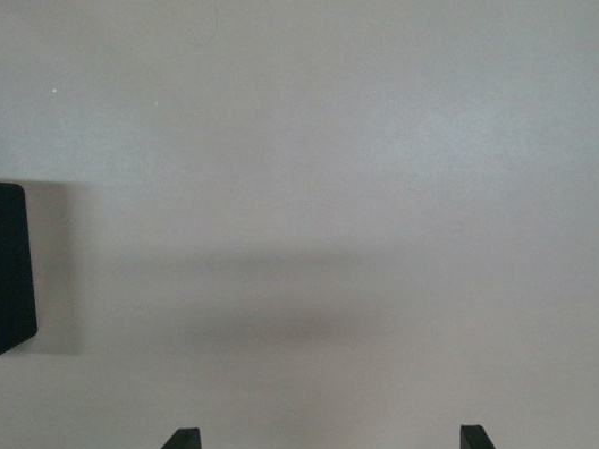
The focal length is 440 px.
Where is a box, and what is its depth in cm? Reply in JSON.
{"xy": [11, 267], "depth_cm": 58.7}
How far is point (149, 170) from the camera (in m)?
0.603
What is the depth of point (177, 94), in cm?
58.0
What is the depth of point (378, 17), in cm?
54.8
